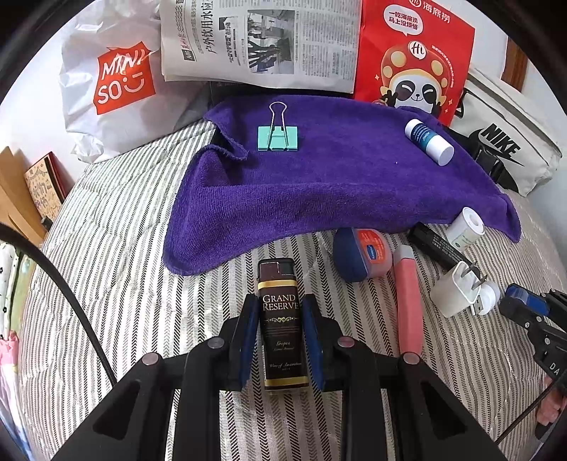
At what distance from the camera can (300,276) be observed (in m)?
0.138

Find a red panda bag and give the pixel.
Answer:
[415, 60]

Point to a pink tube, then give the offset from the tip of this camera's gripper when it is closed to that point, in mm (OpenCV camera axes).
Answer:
[408,301], offset (79, -1, -17)

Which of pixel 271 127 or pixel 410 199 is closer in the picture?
pixel 410 199

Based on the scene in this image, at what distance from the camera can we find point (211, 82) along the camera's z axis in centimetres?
23.9

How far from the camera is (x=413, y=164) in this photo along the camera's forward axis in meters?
0.216

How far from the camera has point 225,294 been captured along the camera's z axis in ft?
0.427

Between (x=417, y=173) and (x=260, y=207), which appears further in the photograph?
(x=417, y=173)

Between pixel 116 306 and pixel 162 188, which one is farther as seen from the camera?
pixel 162 188

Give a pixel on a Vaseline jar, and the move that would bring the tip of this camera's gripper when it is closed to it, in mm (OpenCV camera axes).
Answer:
(365, 254), offset (52, -30, -6)

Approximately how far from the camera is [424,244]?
143mm

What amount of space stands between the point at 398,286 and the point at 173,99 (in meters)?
0.320

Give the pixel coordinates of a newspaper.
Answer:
(259, 43)

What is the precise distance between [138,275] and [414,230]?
214 mm

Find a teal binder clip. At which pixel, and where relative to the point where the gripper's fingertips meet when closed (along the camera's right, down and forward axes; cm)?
[279, 138], offset (0.0, -14.6, 7.7)

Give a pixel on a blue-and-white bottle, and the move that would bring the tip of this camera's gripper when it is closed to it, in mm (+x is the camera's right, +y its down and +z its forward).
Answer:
(430, 142), offset (202, -173, 85)

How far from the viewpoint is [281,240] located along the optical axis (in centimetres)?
15.3

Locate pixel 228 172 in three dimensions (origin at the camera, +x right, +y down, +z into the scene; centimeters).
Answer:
(-4.1, -5.9, 16.7)

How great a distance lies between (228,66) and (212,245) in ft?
0.679

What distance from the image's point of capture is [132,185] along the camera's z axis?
195 millimetres

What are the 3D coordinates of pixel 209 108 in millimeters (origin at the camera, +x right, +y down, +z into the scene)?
(-110, -217, 282)

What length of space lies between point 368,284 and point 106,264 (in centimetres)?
20.3

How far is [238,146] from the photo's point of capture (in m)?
0.181
